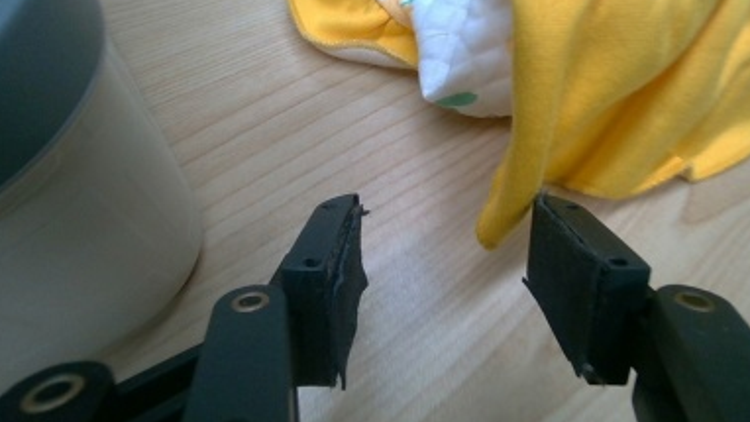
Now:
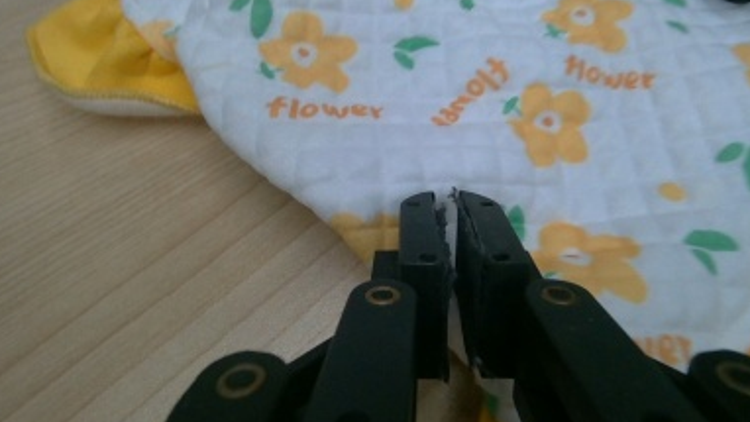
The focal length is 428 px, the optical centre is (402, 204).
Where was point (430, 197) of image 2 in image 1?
moved
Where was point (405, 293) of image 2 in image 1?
on the gripper
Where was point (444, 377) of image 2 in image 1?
on the gripper
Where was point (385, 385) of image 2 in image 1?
on the gripper
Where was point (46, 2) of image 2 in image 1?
out of view
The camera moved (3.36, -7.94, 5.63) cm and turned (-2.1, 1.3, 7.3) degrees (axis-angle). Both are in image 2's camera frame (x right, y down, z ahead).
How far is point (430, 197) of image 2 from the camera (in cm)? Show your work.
Match in image 1: it moved, so can't triangulate
Depth ~ 9.2 cm
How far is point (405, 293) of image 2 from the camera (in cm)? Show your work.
Match in image 1: it moves with the camera, so can't triangulate
Depth ~ 6.8 cm
